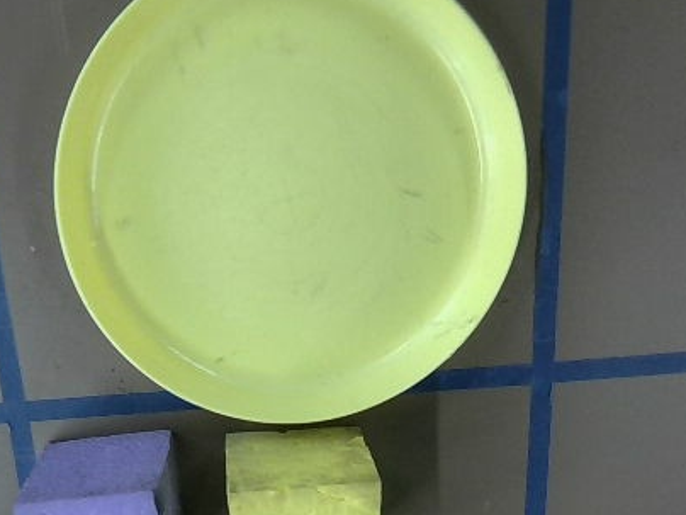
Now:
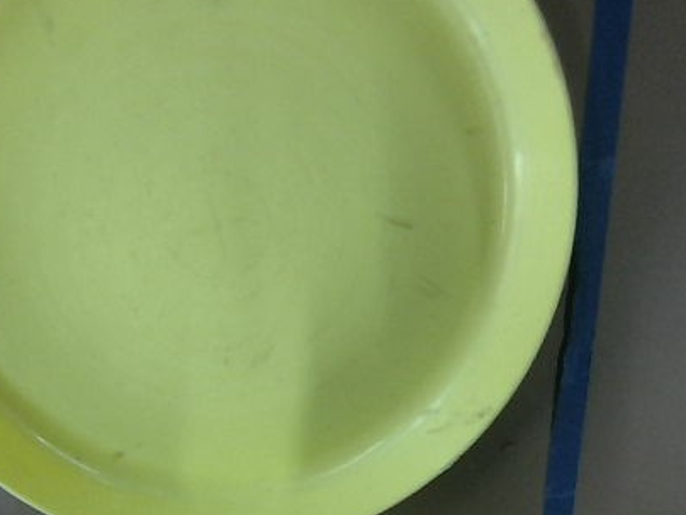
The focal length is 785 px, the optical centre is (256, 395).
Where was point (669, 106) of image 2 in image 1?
[603, 50]
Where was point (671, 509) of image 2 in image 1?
[627, 349]
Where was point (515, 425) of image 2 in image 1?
[508, 286]
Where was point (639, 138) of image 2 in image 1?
[583, 73]
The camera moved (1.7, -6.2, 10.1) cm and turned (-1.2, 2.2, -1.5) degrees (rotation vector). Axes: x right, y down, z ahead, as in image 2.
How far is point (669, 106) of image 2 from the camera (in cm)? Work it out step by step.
Same point in image 1: (603, 50)
Lens distortion: small
Without the rotation = (603, 50) rotated by (1.2, -2.2, 1.5) degrees = (580, 45)
Disparity in x = 580 − 669 = -89 px
Pixels from centre = 580 − 256 = 324 px
Depth = (focal length × move right − pixels from centre × move ahead) / disparity = (785 × 1.7 − 324 × 10.1) / (-89) = (1334.5 − 3272.4) / (-89) = -1937.9 / (-89) = 21.8 cm
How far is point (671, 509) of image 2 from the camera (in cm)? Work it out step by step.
Same point in image 1: (627, 349)
Lens distortion: small
Without the rotation = (627, 349) rotated by (1.2, -2.2, 1.5) degrees = (592, 343)
Disparity in y = 343 − 509 = -166 px
Pixels from centre = 343 − 395 = -52 px
Depth = (focal length × move down − pixels from centre × move ahead) / disparity = (785 × (-6.2) − (-52) × 10.1) / (-166) = (-4867 − (-525.2)) / (-166) = -4341.8 / (-166) = 26.2 cm
